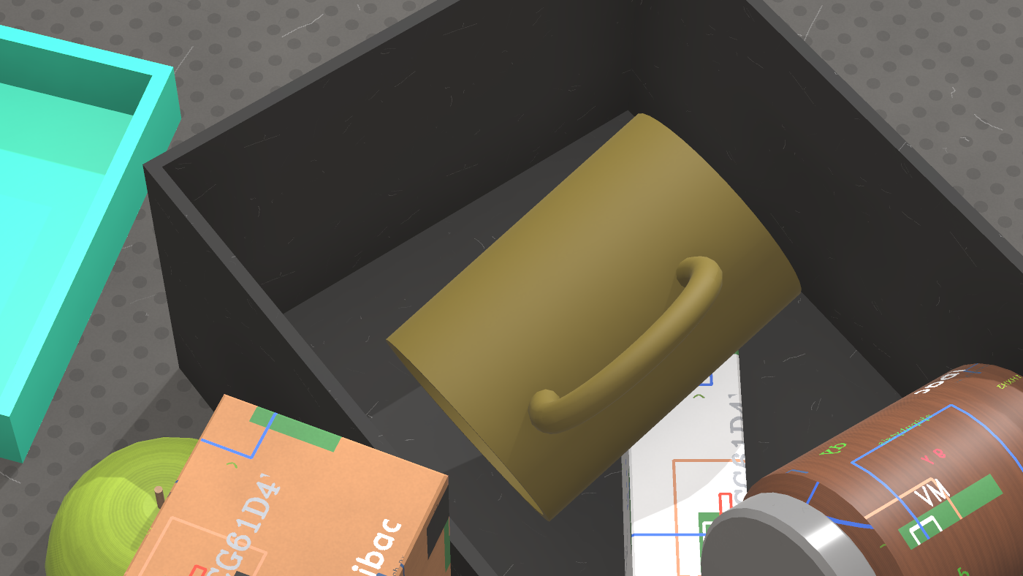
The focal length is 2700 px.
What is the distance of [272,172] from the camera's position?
889mm

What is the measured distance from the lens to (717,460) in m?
0.872

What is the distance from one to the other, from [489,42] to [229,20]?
158 millimetres

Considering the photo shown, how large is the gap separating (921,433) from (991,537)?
3.8 cm

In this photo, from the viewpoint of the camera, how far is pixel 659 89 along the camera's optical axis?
0.977 m

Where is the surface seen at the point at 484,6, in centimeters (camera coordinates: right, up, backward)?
(-0.9, 9.3, -89.8)

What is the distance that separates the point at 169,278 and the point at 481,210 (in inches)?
5.43

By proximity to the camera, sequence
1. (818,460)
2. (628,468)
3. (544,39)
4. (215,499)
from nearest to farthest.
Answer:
1. (215,499)
2. (818,460)
3. (628,468)
4. (544,39)

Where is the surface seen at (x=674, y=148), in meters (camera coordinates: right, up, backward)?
(0.051, 0.044, -0.851)

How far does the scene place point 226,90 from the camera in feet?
3.335

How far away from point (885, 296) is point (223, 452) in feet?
0.991

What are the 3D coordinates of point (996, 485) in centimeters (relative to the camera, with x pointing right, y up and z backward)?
(14.4, -5.9, -80.1)

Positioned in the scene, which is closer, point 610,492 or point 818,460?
point 818,460

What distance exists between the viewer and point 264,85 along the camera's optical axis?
1.018m

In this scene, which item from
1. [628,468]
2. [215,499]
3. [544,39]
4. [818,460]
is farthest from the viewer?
[544,39]

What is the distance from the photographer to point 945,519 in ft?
2.590

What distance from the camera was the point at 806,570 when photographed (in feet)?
2.556

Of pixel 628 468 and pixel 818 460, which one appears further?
pixel 628 468

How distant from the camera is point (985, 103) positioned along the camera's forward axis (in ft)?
3.331

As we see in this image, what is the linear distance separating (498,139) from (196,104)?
0.124 metres

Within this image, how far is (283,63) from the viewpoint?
1.024 metres

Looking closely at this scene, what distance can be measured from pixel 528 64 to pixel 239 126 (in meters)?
0.127

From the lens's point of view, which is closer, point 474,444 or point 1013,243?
point 474,444
